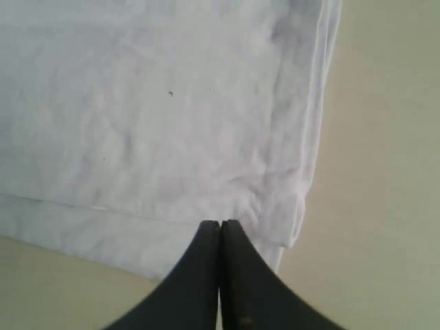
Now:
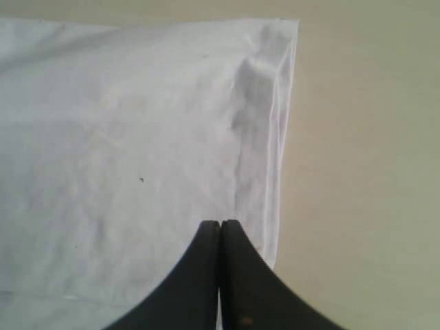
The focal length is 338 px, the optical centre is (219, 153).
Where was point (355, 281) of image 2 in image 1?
[397, 208]
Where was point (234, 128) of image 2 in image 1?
[274, 38]
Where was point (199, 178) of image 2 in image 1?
[232, 93]
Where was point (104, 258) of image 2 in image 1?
[132, 171]
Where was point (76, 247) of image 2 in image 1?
[104, 159]
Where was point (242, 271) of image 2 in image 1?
on the gripper
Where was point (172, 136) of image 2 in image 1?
[205, 46]
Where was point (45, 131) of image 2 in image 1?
[66, 36]
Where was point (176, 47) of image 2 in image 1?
out of view
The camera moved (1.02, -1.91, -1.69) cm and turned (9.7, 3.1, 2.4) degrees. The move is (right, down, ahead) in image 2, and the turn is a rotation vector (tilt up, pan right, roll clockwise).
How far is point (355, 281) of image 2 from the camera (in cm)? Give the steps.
In image 1: (397, 208)
Lens distortion: small
With the camera's turn undone = (397, 208) rotated by (-9.7, -3.1, -2.4) degrees = (384, 259)
Disparity in x = 384 - 355 = 29 px
Pixels from centre = 384 - 219 = 165 px
Depth = (focal length * move right - pixels from centre * move ahead) / disparity = (338 * 1.02 - 165 * (-1.69)) / 29 = (344.76 - (-278.85)) / 29 = 623.61 / 29 = 21.5 cm
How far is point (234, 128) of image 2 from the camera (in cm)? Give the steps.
In image 1: (274, 38)
Lens distortion: small
With the camera's turn undone = (274, 38) rotated by (-9.7, -3.1, -2.4) degrees = (250, 98)
Disparity in y = 98 - 128 = -30 px
Pixels from centre = 98 - 153 = -55 px
Depth = (focal length * move down - pixels from centre * move ahead) / disparity = (338 * (-1.91) - (-55) * (-1.69)) / (-30) = (-645.58 - 92.95) / (-30) = -738.53 / (-30) = 24.6 cm
